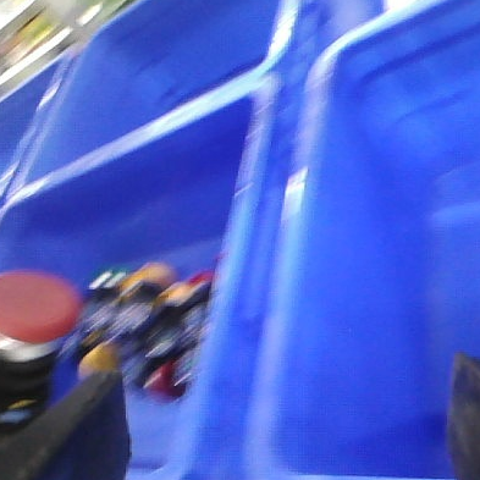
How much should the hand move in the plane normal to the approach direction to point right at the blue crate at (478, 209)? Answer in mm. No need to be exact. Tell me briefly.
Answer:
Go 157 mm right and 72 mm down.
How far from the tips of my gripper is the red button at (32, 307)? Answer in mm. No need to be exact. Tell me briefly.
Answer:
My estimate: 137 mm.
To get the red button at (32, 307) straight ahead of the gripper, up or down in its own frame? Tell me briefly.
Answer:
It's down.
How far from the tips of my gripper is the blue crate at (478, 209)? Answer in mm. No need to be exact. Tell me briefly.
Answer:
My estimate: 403 mm.
